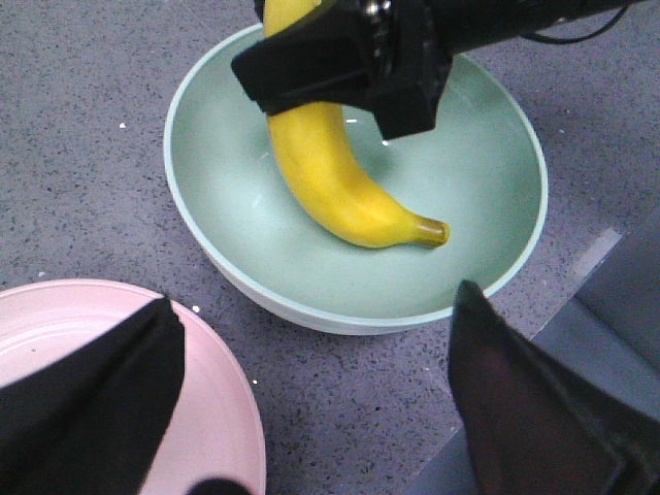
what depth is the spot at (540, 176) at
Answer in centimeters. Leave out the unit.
26.6
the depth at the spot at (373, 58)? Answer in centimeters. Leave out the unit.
18.6
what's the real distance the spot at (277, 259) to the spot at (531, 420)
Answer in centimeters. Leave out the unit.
23.1
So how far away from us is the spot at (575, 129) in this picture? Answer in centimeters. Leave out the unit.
42.6
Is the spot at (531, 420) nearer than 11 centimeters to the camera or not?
Yes.
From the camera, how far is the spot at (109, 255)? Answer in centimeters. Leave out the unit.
31.1
